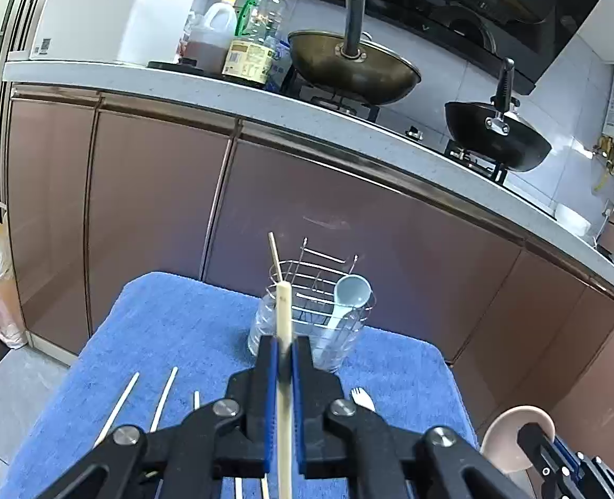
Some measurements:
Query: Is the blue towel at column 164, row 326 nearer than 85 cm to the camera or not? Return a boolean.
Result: true
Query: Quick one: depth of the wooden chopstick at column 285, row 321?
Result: 12 cm
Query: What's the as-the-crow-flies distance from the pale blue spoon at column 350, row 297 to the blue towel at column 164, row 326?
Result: 27 cm
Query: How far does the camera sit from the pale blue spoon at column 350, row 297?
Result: 44 cm
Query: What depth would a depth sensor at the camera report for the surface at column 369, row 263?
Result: 55 cm
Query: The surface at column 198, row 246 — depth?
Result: 54 cm
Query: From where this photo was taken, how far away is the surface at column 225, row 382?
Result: 38 cm
